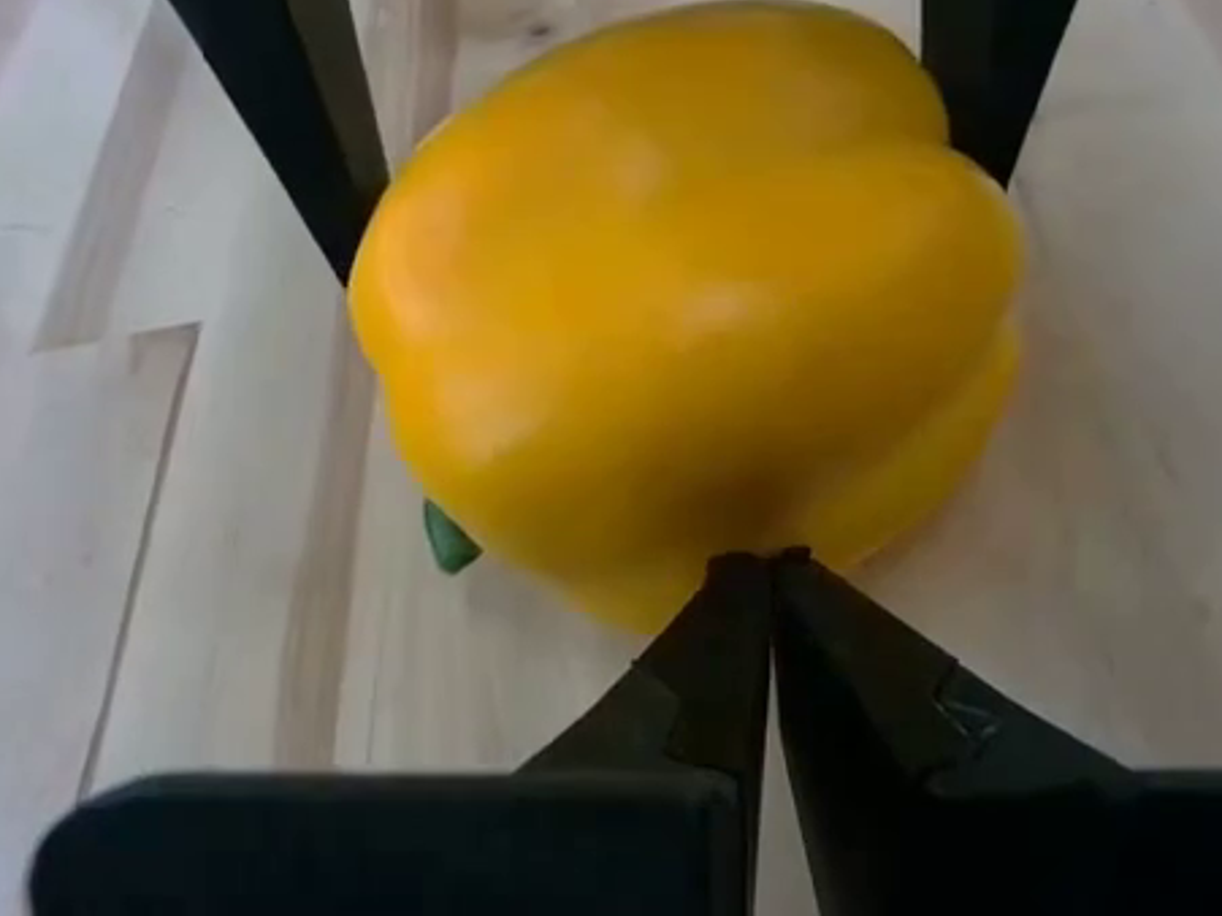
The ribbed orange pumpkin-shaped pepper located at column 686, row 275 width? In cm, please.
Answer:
Approximately 6.9 centimetres.
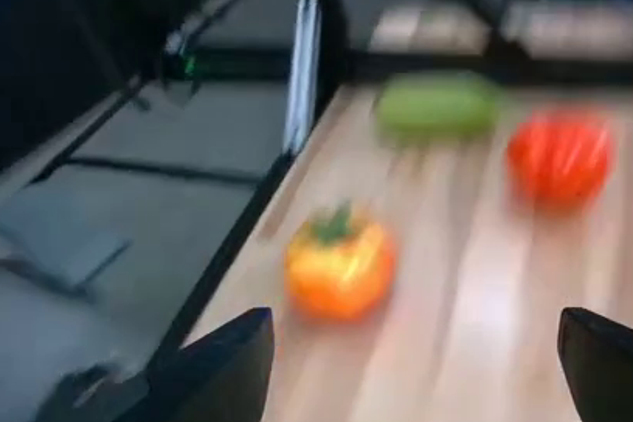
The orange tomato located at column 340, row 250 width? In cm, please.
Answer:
Approximately 7.3 centimetres.
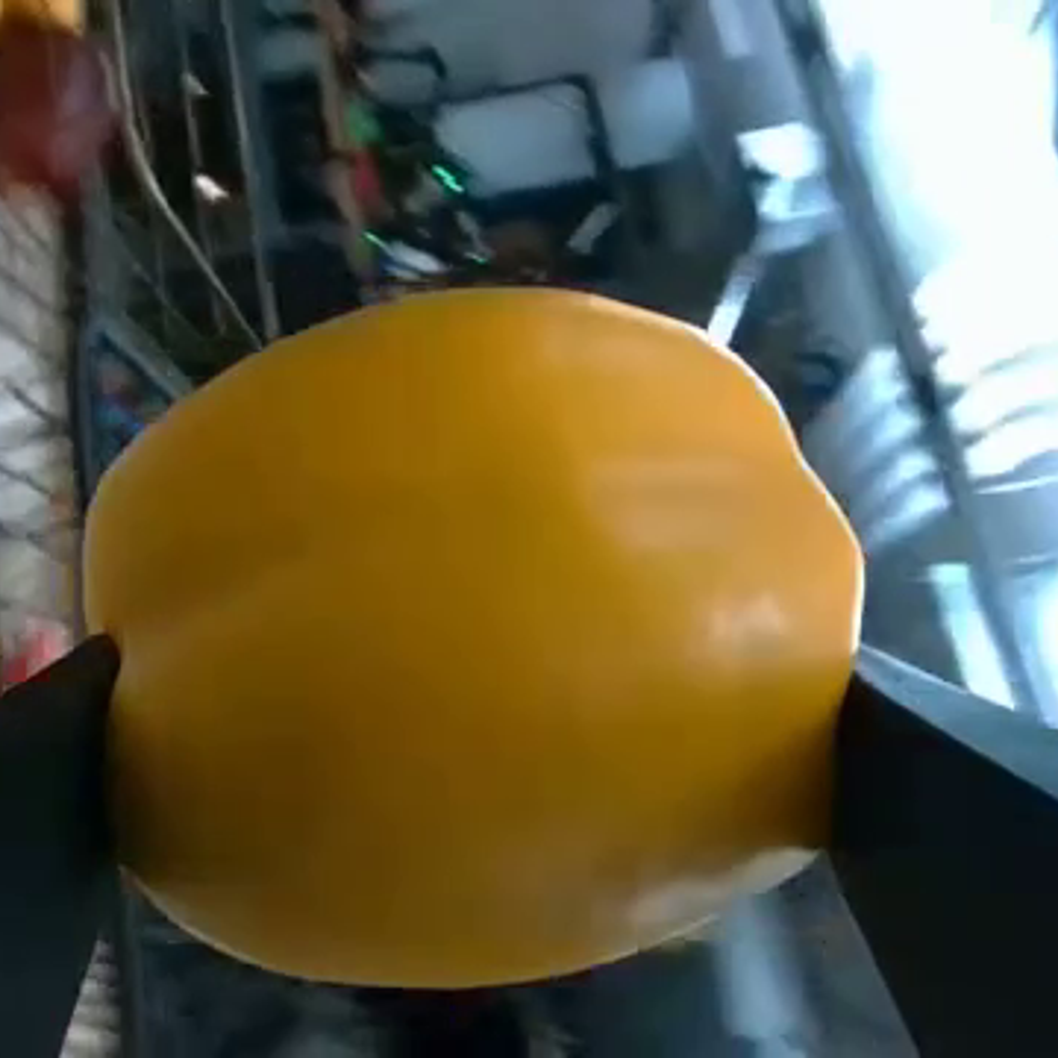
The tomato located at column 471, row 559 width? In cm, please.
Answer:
Approximately 7.1 centimetres.
